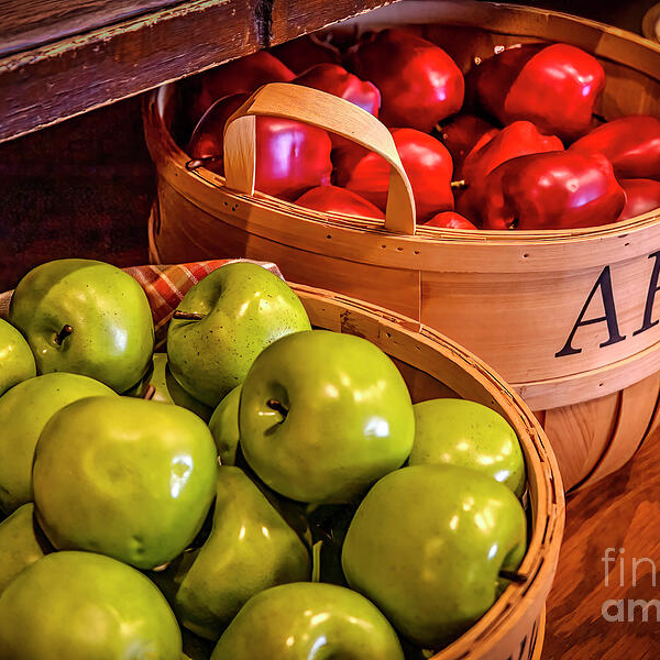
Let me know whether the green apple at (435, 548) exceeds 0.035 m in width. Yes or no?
Yes

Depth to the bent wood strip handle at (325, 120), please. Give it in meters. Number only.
0.690

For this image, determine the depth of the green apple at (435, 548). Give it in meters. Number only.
0.587

